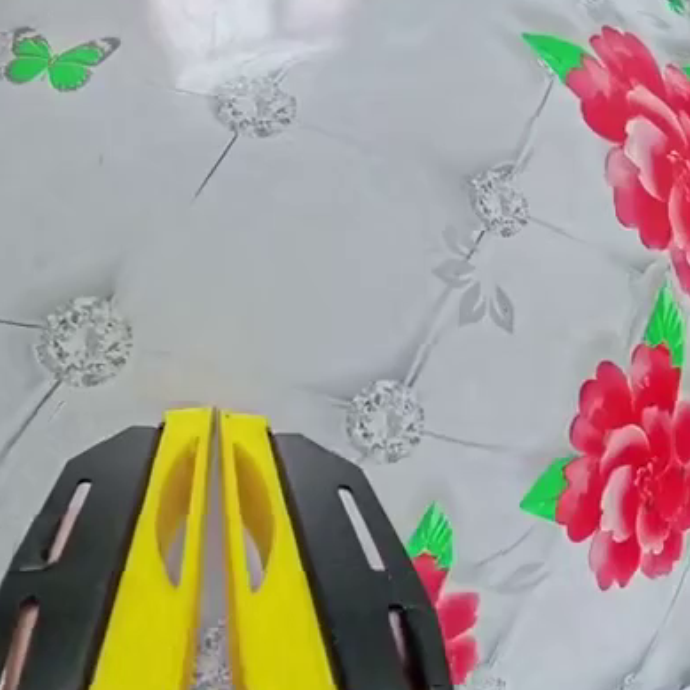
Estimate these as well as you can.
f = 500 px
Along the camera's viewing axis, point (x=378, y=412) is 17 centimetres out.
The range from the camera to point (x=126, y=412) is 14 centimetres.
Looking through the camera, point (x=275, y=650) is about 6 centimetres away.
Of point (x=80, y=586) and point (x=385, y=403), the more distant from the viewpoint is point (x=385, y=403).
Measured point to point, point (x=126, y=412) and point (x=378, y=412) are 8 centimetres apart.
